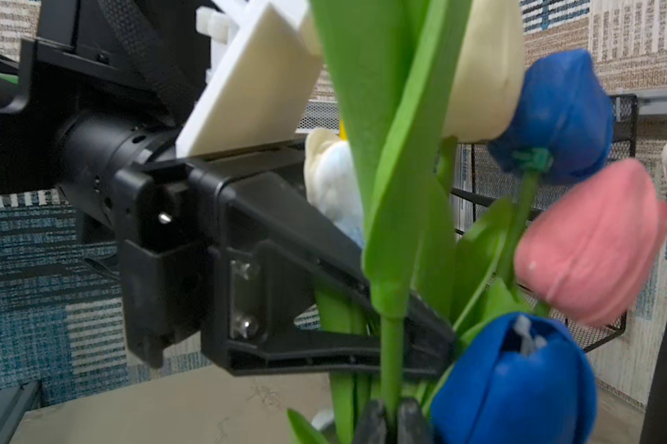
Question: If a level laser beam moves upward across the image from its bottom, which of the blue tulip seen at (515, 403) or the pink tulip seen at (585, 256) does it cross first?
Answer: the blue tulip

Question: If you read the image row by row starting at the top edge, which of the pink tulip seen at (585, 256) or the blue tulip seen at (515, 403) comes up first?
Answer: the pink tulip

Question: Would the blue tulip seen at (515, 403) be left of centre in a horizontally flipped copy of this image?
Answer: yes

